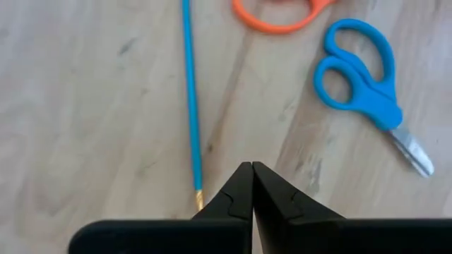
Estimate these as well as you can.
Side to side, the width of the handle at x=383, y=87 is about 2.8 centimetres.
The distance separating the handle at x=383, y=87 and the blue scissors at x=372, y=101 is roughly 1.2 centimetres.
